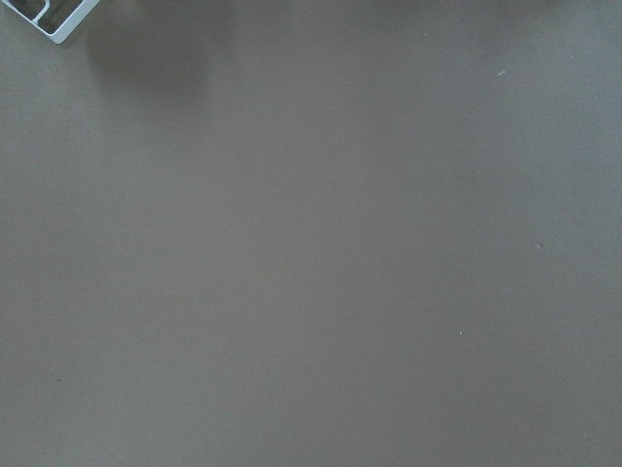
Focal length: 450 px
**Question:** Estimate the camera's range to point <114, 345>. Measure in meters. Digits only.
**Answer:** 0.404

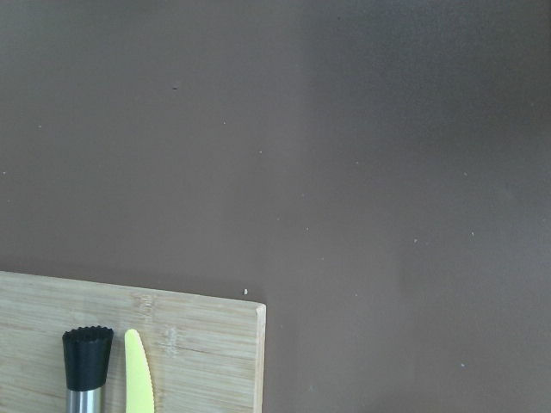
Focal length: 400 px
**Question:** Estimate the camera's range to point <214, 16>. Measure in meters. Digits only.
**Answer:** 0.293

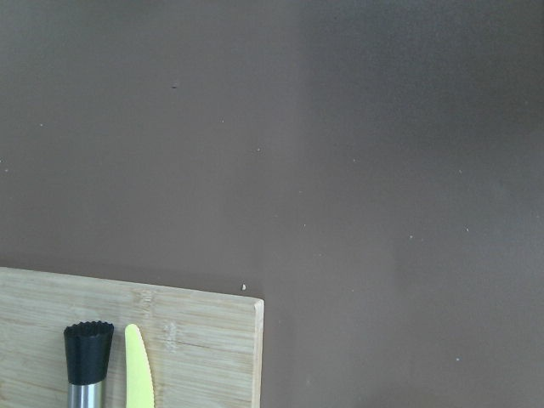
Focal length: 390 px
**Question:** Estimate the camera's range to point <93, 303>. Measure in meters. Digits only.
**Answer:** 0.297

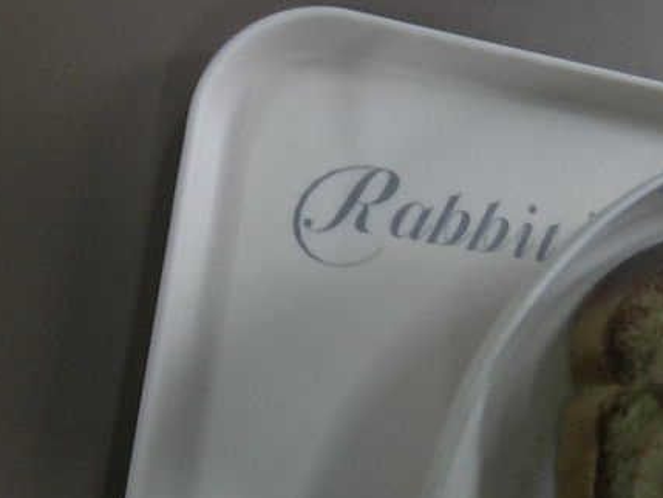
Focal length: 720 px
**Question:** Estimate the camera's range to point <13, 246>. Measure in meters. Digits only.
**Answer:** 0.176

